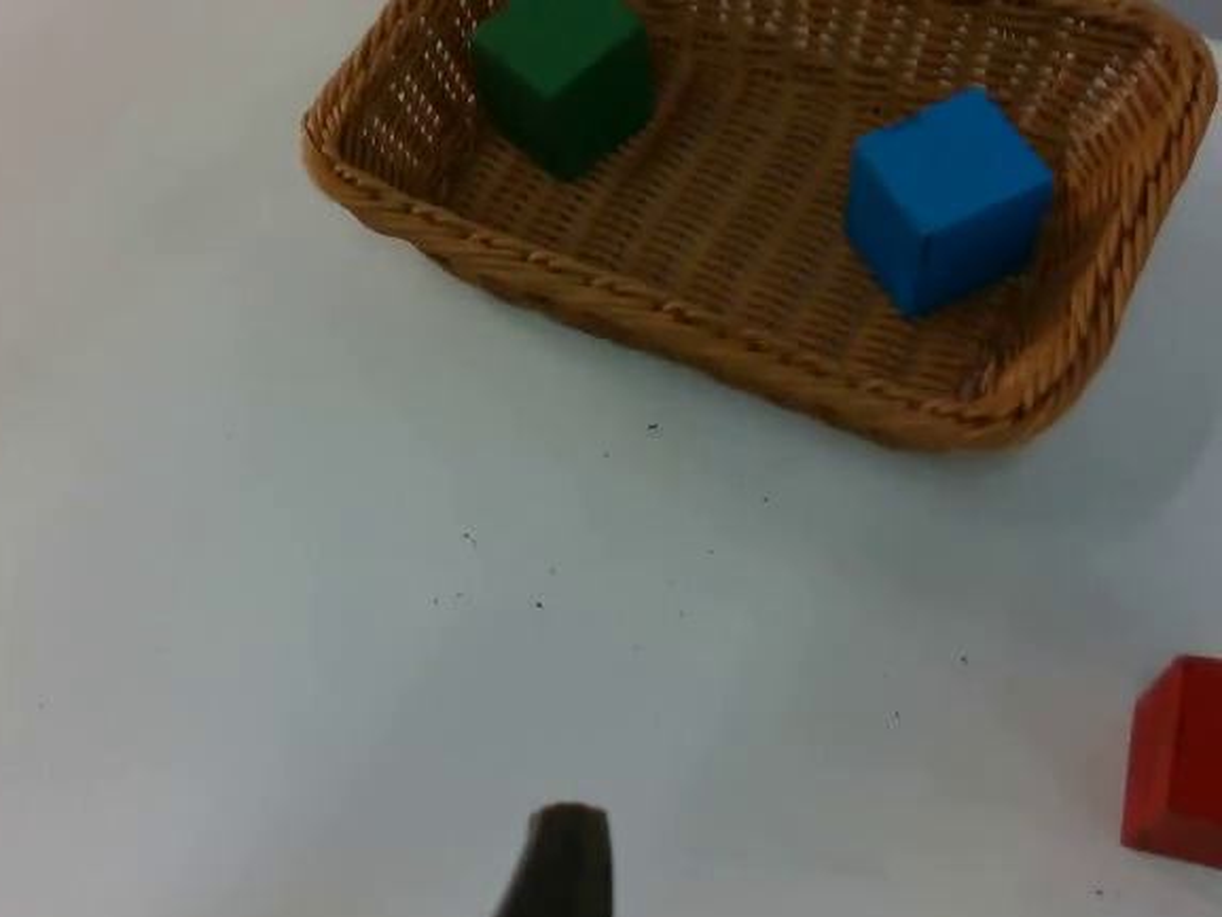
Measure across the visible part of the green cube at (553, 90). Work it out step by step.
Physical size ≈ 7.1 cm
Opposite edges: (477, 90), (653, 90)
Apparent size = 653 - 477 = 176 px
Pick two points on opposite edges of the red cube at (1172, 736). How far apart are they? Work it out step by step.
Physical size ≈ 5.9 cm
Opposite edges: (1172, 663), (1172, 856)
Apparent size = 856 - 663 = 193 px
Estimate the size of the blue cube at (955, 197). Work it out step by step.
Physical size ≈ 7.1 cm
Opposite edges: (853, 243), (1039, 160)
Apparent size = √((1039 - 853)² + (243 - 160)²) = 204 px
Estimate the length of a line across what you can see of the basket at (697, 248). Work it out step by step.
Physical size ≈ 26.9 cm
Opposite edges: (369, 224), (1159, 224)
Apparent size = 1159 - 369 = 790 px
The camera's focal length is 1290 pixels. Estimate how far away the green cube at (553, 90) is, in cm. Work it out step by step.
Depth = focal length · physical size / apparent size = 1290 · 7.1 / 176 = 52.0 cm
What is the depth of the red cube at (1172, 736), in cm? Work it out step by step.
Depth = focal length · physical size / apparent size = 1290 · 5.9 / 193 = 39.4 cm
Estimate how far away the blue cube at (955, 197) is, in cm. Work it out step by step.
Depth = focal length · physical size / apparent size = 1290 · 7.1 / 204 = 44.9 cm
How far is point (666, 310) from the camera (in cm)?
43.4
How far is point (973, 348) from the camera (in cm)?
47.5
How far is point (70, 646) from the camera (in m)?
0.481
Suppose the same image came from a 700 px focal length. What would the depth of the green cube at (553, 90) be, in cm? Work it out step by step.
Depth = focal length · physical size / apparent size = 700 · 7.1 / 176 = 28.2 cm
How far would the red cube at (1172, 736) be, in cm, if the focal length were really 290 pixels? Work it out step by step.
Depth = focal length · physical size / apparent size = 290 · 5.9 / 193 = 8.9 cm
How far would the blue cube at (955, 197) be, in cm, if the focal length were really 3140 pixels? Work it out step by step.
Depth = focal length · physical size / apparent size = 3140 · 7.1 / 204 = 109.3 cm
